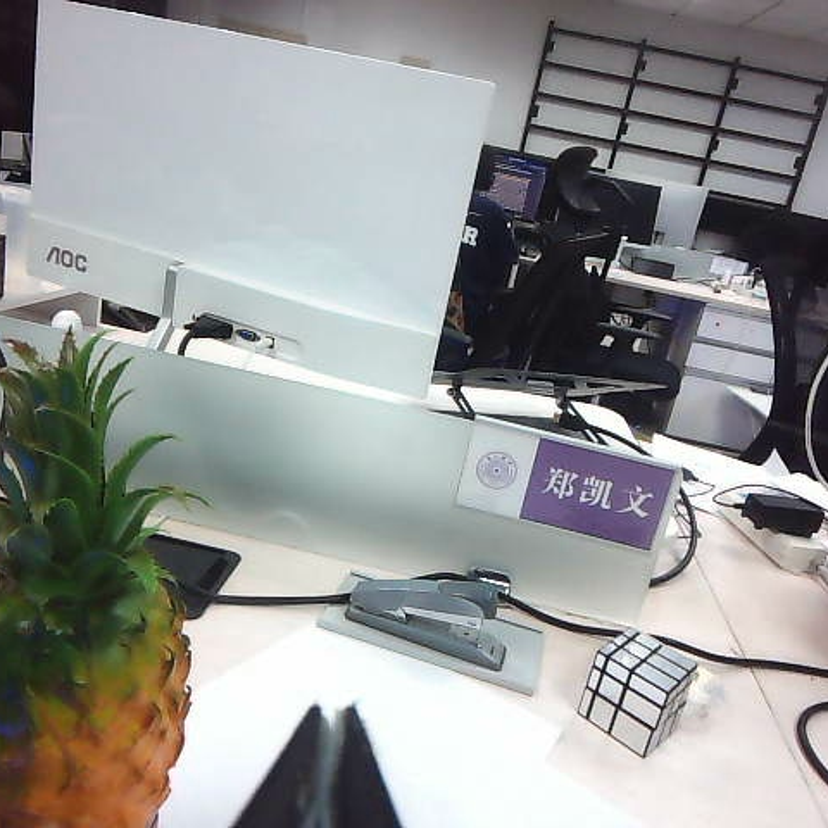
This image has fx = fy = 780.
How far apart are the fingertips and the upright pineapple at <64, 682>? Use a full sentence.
The distance from the fingertips to the upright pineapple at <64, 682> is 0.248 metres.
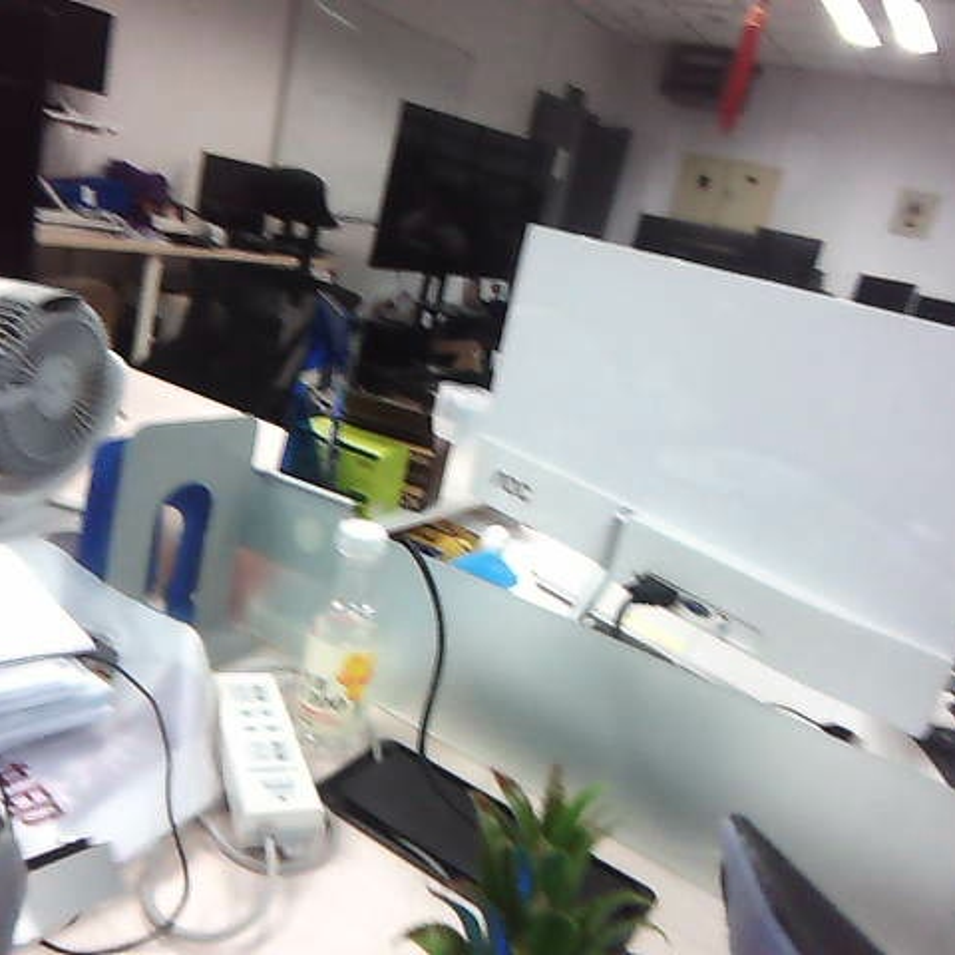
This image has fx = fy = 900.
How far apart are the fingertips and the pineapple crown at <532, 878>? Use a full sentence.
The distance from the fingertips to the pineapple crown at <532, 878> is 0.235 metres.
